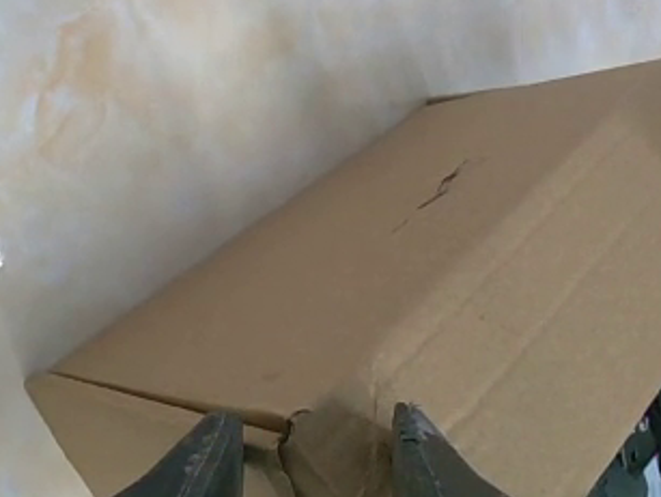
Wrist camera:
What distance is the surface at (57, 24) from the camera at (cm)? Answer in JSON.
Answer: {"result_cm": 20.9}
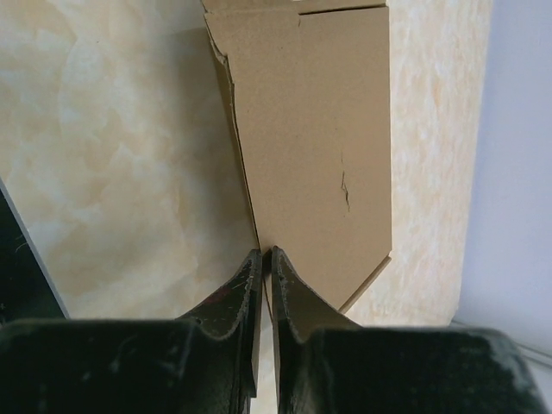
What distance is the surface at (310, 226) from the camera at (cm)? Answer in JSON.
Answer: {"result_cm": 17.4}
